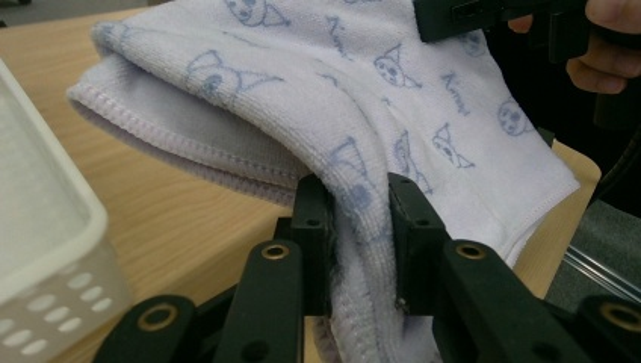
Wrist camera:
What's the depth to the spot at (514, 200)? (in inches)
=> about 6.4 in
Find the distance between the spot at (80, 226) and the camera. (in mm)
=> about 225 mm
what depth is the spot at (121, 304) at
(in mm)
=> about 187 mm
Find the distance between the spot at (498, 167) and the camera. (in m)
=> about 0.167 m
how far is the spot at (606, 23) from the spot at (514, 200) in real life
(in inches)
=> about 3.8 in
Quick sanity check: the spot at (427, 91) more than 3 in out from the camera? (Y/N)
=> Y
